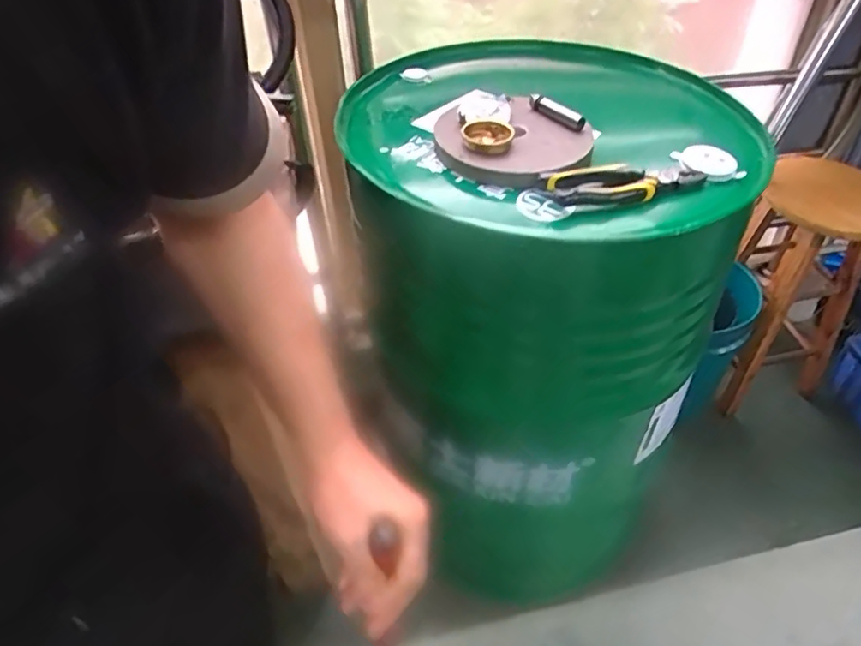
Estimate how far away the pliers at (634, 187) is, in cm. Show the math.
Edges: (543, 184), (706, 180)
Real span across the view ≈ 19.2 cm
Span in pixels = sqrt((706 - 543)^2 + (184 - 180)^2) = 163 px
Focal length ≈ 610 px
Distance from the camera = focal length * real span / span in pixels = 610 * 19.2 / 163 = 71.9 cm
